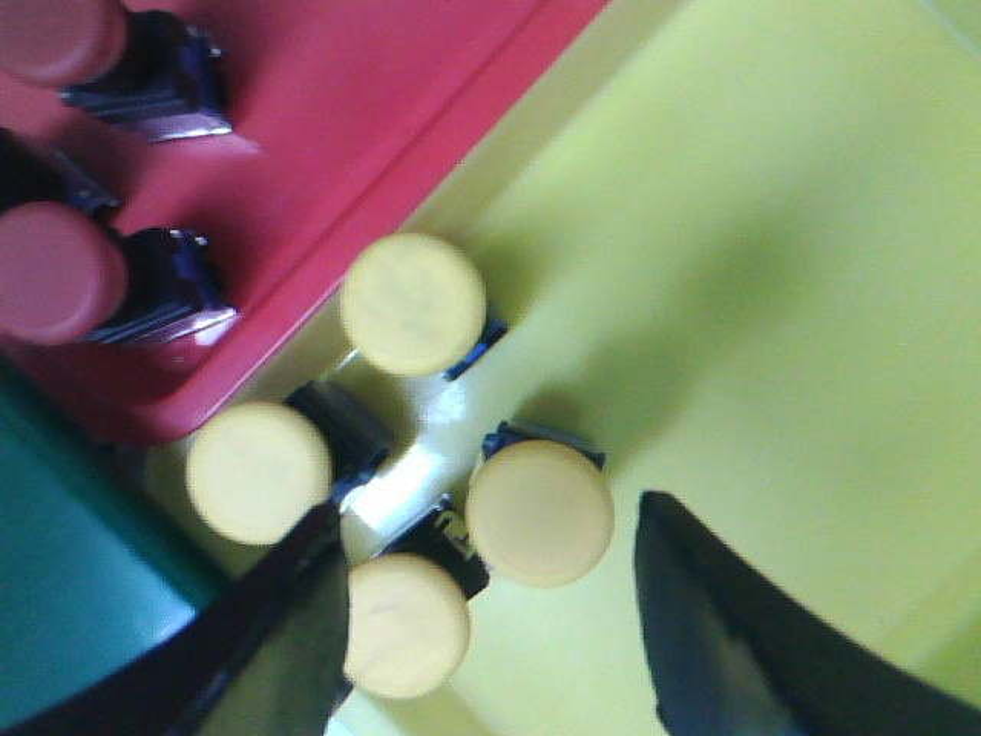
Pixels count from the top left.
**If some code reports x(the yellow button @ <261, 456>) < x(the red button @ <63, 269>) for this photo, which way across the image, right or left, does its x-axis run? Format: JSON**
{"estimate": "left"}

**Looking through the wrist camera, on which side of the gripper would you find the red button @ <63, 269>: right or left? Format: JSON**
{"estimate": "left"}

